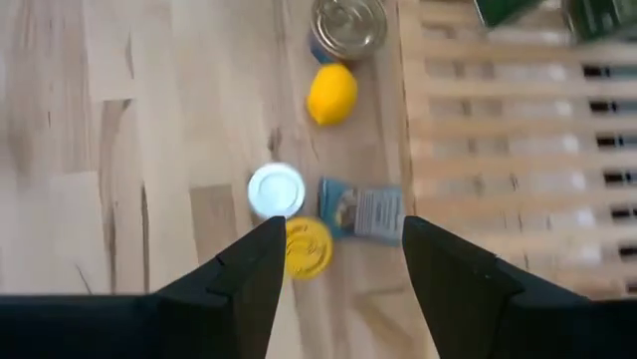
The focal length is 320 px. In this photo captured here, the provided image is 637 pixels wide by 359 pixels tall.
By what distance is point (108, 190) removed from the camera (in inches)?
12.95

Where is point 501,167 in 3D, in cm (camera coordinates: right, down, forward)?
(23.5, -1.7, 40.7)

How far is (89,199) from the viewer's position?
325 mm

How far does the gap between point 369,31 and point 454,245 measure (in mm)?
317

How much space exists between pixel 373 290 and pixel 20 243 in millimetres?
366

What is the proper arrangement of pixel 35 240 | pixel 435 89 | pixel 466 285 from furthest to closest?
pixel 435 89, pixel 35 240, pixel 466 285

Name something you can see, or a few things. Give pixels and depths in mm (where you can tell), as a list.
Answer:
- yellow-lidded jar (306,247)
- white-lidded jar (276,189): 251 mm
- flat blue packet (363,211): 346 mm

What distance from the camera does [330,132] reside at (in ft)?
1.223

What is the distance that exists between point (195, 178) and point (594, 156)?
51.7 cm

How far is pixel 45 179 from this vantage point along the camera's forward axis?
31.9 cm

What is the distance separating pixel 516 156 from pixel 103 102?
0.491m

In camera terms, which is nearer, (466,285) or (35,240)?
(466,285)

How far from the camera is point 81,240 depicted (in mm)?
321

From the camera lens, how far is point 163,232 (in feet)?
1.100

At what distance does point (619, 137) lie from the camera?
440mm

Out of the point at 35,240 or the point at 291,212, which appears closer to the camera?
the point at 291,212

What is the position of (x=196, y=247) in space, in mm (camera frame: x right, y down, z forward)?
(-128, 72, 339)

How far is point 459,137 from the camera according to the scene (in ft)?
1.312
